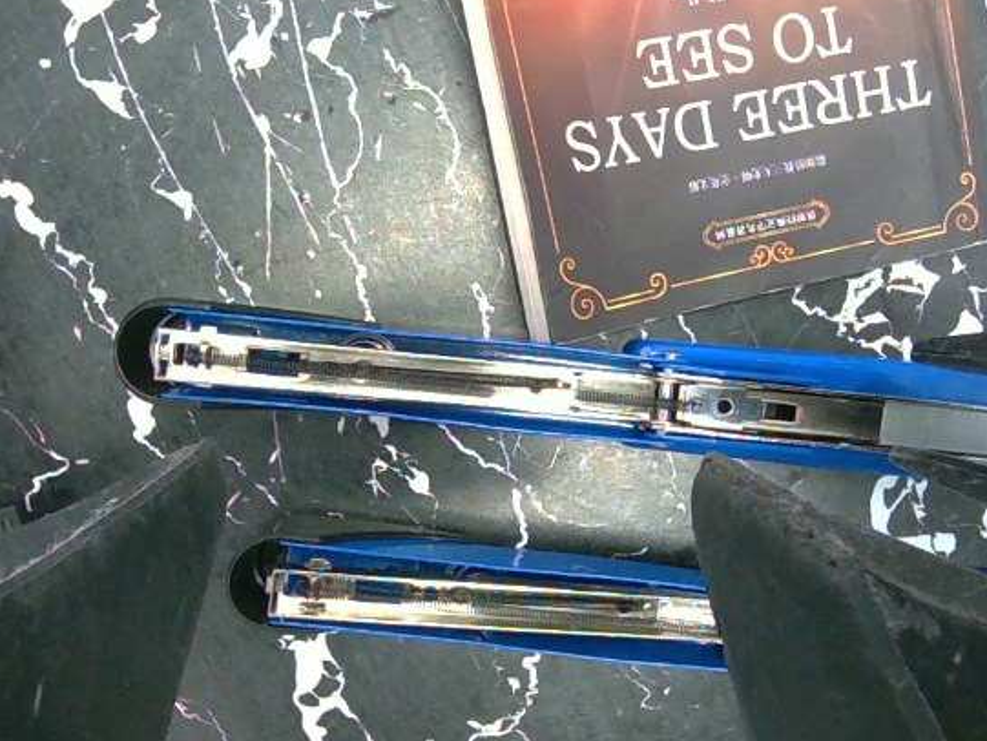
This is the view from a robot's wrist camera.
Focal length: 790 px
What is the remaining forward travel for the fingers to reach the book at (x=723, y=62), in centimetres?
Around 12.4 cm
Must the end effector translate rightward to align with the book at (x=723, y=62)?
Yes
